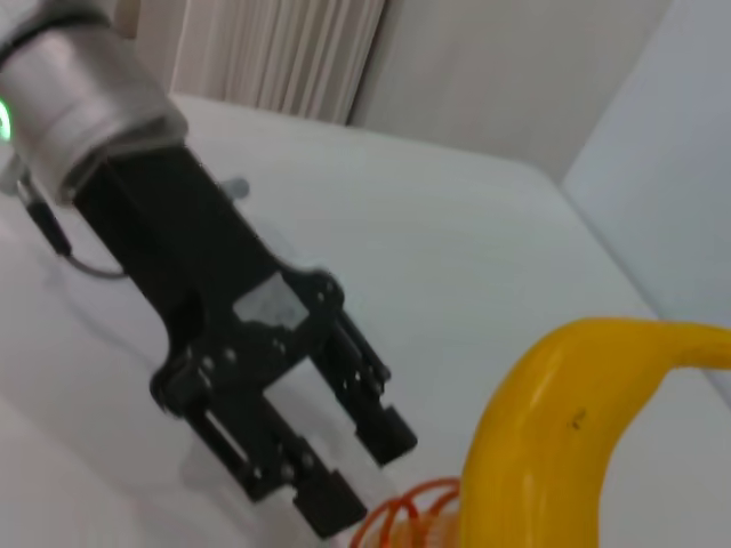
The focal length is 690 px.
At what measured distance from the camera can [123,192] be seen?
0.257m

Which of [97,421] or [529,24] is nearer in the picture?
[97,421]

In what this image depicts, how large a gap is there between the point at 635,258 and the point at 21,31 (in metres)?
0.470

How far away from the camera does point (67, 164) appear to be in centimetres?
25.6

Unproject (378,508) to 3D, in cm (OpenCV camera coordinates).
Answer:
(0.3, 9.6, 28.6)

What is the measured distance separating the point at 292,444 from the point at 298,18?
5.818 feet

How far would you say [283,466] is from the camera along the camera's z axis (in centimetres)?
22.6

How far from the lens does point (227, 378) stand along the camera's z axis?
219 mm

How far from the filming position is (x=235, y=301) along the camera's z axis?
24.0cm

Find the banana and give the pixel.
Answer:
(560, 435)

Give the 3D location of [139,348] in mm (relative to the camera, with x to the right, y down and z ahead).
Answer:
(-111, 35, 332)

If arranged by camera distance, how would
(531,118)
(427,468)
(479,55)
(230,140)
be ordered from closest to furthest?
(427,468) → (230,140) → (531,118) → (479,55)

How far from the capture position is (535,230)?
57.1 centimetres

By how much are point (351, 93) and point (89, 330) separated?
1806 millimetres

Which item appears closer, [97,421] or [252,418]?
[252,418]

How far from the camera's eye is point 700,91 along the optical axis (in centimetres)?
53.3

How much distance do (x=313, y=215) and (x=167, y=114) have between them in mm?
207

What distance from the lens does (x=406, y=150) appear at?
0.617m
